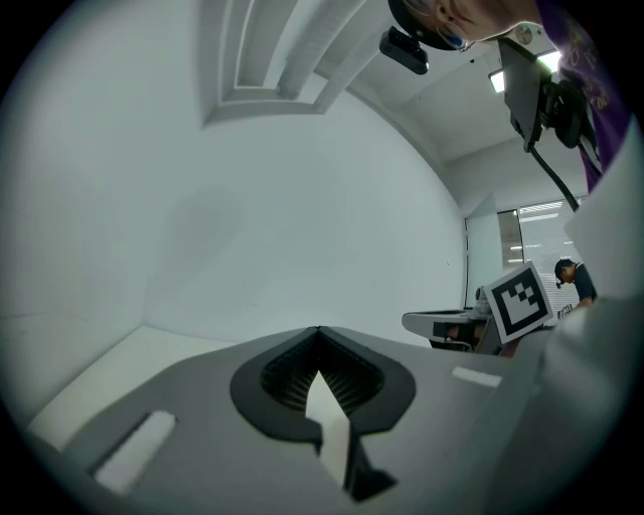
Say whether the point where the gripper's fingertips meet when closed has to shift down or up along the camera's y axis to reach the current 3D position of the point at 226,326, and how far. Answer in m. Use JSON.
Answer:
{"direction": "down", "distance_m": 0.195}

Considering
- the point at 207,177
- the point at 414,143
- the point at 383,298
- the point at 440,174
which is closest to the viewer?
the point at 207,177

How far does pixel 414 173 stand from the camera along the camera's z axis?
1.175 m

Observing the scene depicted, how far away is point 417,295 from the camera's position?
40.64 inches

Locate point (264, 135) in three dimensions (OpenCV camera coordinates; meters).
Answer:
(-0.259, -0.548, 0.555)

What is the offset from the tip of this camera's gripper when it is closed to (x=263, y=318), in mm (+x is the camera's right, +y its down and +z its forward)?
(-226, 179, 414)

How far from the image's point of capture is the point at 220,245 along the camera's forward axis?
471 millimetres

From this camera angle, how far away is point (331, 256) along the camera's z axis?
0.681 m

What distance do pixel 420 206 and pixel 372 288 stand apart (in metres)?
0.907

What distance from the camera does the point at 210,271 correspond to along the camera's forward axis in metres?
0.450

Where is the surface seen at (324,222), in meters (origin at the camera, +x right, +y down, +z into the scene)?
(0.014, -0.151, 0.674)

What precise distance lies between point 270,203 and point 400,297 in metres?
0.946

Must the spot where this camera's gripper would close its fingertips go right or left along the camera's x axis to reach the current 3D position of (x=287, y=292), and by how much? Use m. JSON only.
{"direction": "left", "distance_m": 0.141}

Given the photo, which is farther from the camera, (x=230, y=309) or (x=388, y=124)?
(x=388, y=124)

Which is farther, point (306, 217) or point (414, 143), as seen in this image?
point (414, 143)

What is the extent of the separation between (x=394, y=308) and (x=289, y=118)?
1.259 meters

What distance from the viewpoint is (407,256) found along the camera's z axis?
982 mm

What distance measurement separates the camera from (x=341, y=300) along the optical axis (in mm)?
695

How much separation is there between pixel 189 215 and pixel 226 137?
1.211 ft

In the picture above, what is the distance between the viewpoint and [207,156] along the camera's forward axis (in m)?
0.445

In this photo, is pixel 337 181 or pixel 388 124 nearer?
pixel 337 181

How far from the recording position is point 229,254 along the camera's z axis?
0.484 metres

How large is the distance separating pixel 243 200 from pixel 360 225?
22.43 inches

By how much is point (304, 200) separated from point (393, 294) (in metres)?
0.759

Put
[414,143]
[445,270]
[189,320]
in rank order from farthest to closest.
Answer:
[414,143] > [445,270] > [189,320]

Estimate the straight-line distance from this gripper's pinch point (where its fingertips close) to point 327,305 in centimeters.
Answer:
57.1

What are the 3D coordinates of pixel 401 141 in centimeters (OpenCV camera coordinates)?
(77.4, -110.8, 115.3)
